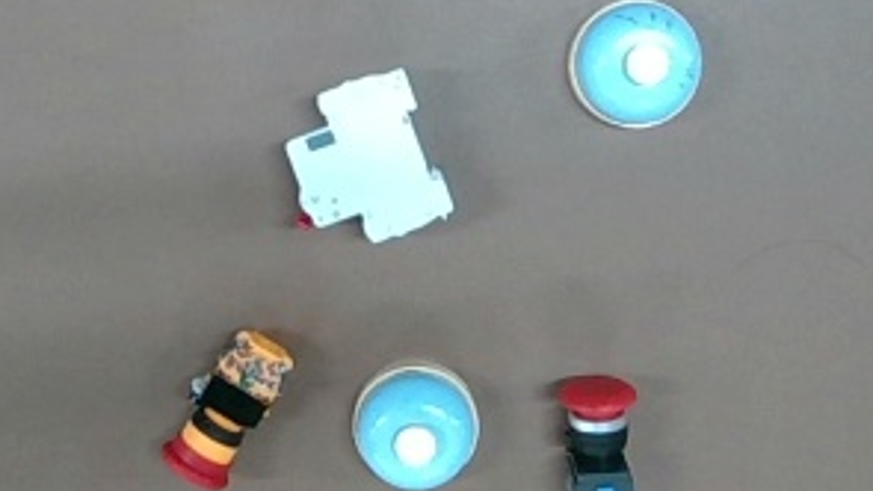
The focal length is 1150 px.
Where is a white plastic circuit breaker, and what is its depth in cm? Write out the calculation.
Position in the image: (362, 167)
Opposite edges: (334, 87), (389, 237)
Size in the image = sqrt((389 - 334)^2 + (237 - 87)^2) = 160 px
True size ≈ 7.7 cm
Distance from the camera = focal length * true size / size in the image = 1150 * 7.7 / 160 = 55.3 cm
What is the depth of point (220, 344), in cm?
59.4
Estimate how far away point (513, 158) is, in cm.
58.3
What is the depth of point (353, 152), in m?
0.549
